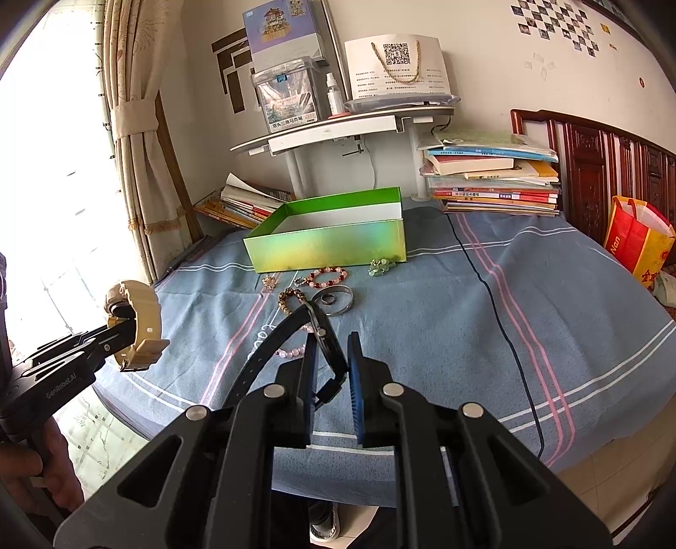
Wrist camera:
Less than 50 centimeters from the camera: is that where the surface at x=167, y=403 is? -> Yes
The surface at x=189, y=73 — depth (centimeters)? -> 58.7 centimeters
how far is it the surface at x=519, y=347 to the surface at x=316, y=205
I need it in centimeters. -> 50.8 centimeters
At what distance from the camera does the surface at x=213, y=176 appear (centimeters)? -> 78.5 centimeters
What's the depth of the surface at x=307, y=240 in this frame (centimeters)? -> 41.9 centimeters
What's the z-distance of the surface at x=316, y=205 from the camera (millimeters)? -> 595 millimeters
